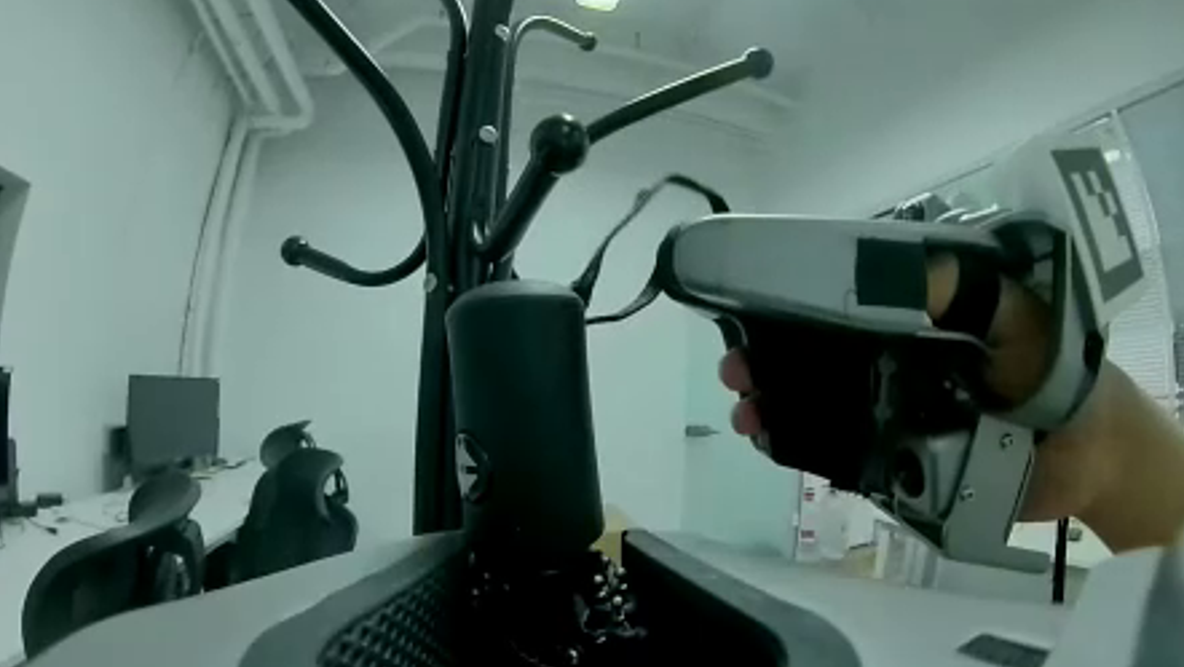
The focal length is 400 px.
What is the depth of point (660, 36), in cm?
244.7
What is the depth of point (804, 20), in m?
2.07
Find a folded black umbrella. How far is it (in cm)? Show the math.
Position in the image: (526, 459)
Endpoints: (510, 281), (535, 556)
Apparent span = √((535 - 510)² + (556 - 281)²) = 276 px
Physical span ≈ 6.3 cm
Distance from the camera = focal length · physical span / apparent span = 400 · 6.3 / 276 = 9.1 cm
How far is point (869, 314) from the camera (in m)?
0.10
